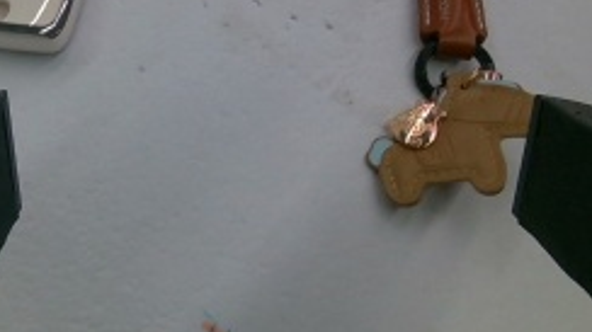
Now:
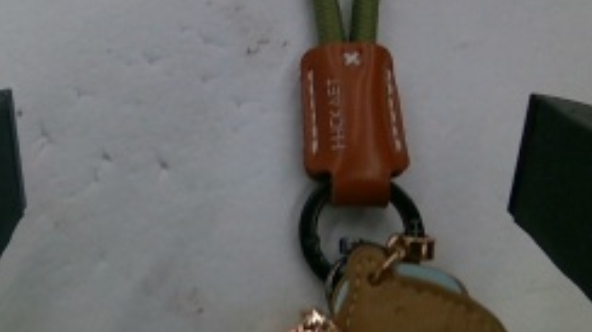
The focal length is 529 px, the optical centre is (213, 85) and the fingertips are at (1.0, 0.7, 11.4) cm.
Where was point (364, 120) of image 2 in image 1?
[461, 11]
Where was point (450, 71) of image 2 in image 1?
[515, 3]
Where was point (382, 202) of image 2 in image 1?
[468, 56]
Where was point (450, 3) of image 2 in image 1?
out of view
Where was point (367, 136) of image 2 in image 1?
[462, 16]
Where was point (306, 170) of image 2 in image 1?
[421, 36]
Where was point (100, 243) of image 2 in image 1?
[290, 60]
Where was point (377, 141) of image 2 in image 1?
[468, 20]
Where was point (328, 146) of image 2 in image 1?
[438, 18]
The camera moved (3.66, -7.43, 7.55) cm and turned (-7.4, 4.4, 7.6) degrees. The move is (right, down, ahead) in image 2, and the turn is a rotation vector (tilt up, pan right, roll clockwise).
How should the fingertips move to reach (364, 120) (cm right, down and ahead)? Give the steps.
Match in image 1: (461, 11)
Lens distortion: small
With the camera's turn undone = (461, 11) rotated by (7.4, -4.4, -7.6) degrees = (403, -87)
Parallax in y = -87 - 120 = -207 px
Pixels from centre = -87 - 85 = -172 px
Depth = (focal length · move down - pixels from centre · move ahead) / parallax = (529 · (-7.43) - (-172) · 7.55) / (-207) = (-3930.47 - (-1298.6)) / (-207) = -2631.87 / (-207) = 12.7 cm
Right of the camera = (x - centre x) · depth / focal length = (364 - 213) · 12.7 / 529 = 3.6 cm
Down from the camera = (y - centre y) · depth / focal length = (120 - 85) · 12.7 / 529 = 0.8 cm
Offset = (right, down, depth) - fingertips = (3.6, 0.8, 12.7) - (1.0, 0.7, 11.4) = (2.6, 0.1, 1.3) cm
Would the fingertips close on that exact spot? maybe
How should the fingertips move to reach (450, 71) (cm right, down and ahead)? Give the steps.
Match in image 1: (515, 3)
Lens distortion: small
With the camera's turn undone = (515, 3) rotated by (7.4, -4.4, -7.6) degrees = (455, -101)
Parallax in y = -101 - 71 = -172 px
Pixels from centre = -101 - 85 = -186 px
Depth = (focal length · move down - pixels from centre · move ahead) / parallax = (529 · (-7.43) - (-186) · 7.55) / (-172) = (-3930.47 - (-1404.3)) / (-172) = -2526.17 / (-172) = 14.7 cm
Right of the camera = (x - centre x) · depth / focal length = (450 - 213) · 14.7 / 529 = 6.6 cm
Down from the camera = (y - centre y) · depth / focal length = (71 - 85) · 14.7 / 529 = -0.4 cm
Offset = (right, down, depth) - fingertips = (6.6, -0.4, 14.7) - (1.0, 0.7, 11.4) = (5.6, -1.1, 3.3) cm
Would the fingertips close on that exact spot? no
